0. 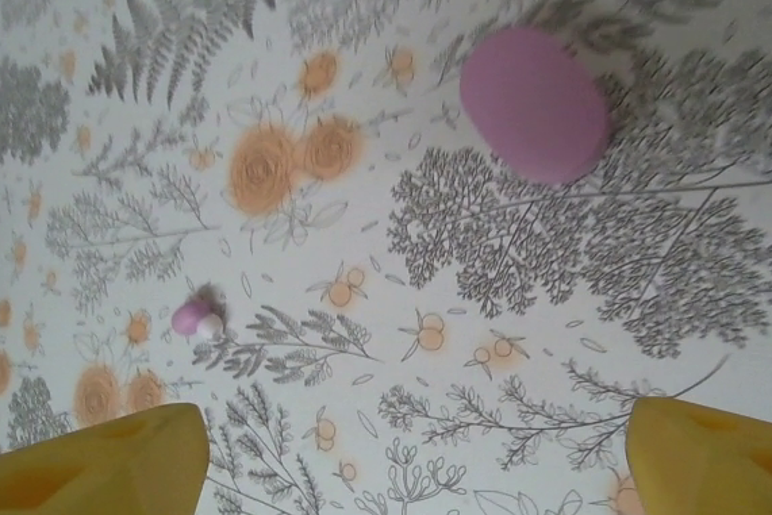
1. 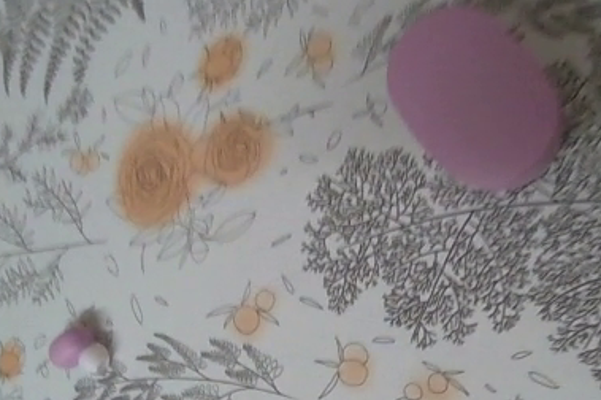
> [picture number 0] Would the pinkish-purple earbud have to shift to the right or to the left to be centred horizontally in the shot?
right
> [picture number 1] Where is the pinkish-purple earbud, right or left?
left
